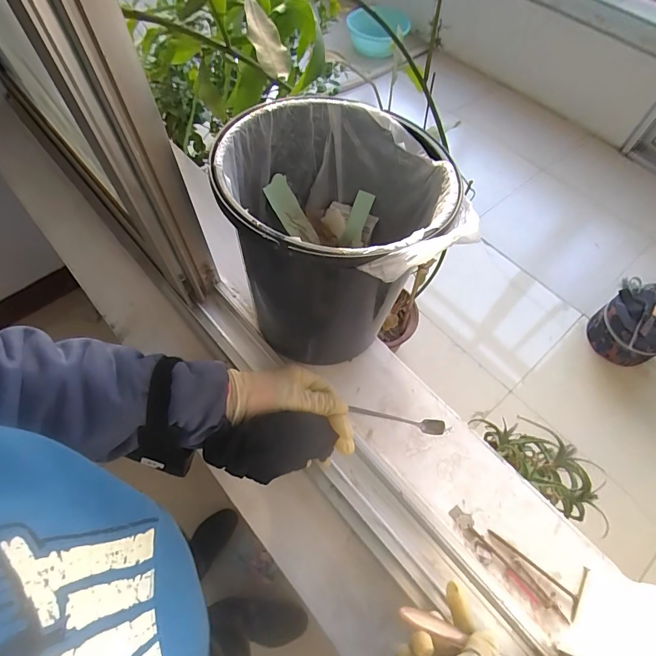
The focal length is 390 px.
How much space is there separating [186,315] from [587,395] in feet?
5.121

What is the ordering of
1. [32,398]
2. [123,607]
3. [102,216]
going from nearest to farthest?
[123,607], [32,398], [102,216]

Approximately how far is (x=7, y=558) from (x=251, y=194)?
14.20 inches

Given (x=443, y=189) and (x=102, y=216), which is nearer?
(x=443, y=189)

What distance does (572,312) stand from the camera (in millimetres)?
1526

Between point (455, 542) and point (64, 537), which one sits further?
point (455, 542)

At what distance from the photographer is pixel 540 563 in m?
0.428

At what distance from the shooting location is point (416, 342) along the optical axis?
1398 mm

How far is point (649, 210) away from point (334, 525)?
2.250 m

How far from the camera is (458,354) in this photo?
1431 mm

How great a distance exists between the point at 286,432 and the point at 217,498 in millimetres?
907

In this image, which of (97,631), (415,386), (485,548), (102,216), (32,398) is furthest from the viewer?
(102,216)

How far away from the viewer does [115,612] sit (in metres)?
0.241

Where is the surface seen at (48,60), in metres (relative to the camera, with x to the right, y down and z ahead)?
(-0.200, -0.191, 0.281)

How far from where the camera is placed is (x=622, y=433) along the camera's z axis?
143.8cm

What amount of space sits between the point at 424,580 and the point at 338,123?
49.6cm

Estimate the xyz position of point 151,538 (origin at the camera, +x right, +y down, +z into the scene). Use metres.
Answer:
(-0.131, 0.157, 0.294)

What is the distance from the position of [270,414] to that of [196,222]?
0.259 m

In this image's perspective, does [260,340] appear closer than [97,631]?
No

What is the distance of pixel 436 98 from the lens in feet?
7.853

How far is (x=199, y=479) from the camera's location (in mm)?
1132

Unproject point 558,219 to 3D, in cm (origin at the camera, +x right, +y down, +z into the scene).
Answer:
(108.0, -50.7, 184.2)

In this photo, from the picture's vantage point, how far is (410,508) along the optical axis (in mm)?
444
